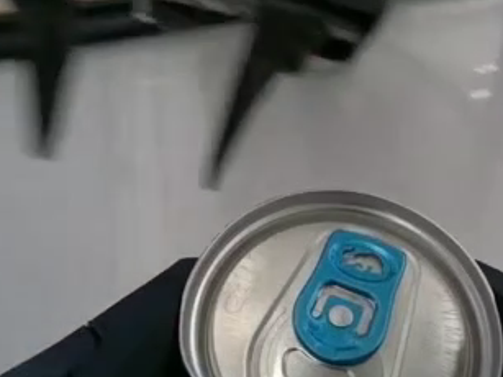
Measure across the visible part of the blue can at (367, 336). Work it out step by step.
Physical size ≈ 5.0 cm
Edge pixels: (181, 336), (500, 336)
Size in pixels = 500 - 181 = 319 px
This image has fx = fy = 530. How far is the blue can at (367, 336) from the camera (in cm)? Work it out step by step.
Distance = focal length * physical size / size in pixels = 530 * 5.0 / 319 = 8.3 cm
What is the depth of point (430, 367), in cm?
8.2
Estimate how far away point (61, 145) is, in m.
0.446
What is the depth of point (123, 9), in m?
0.564
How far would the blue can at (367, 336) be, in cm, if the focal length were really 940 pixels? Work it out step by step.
Distance = focal length * physical size / size in pixels = 940 * 5.0 / 319 = 14.7 cm
